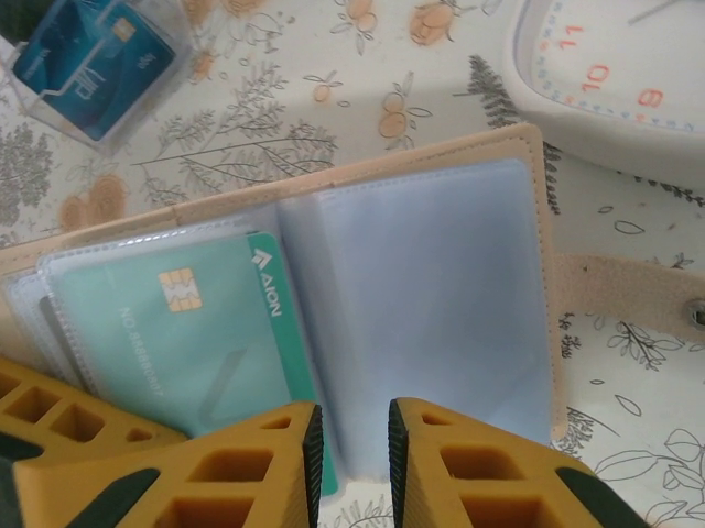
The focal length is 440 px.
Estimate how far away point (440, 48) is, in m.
0.179
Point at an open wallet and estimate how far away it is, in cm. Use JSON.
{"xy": [419, 275], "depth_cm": 10.5}
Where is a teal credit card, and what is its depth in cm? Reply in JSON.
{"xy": [165, 330], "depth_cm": 10.9}
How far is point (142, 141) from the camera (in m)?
0.275
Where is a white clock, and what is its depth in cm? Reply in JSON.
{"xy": [618, 77], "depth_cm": 12.0}
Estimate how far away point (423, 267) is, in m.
0.104
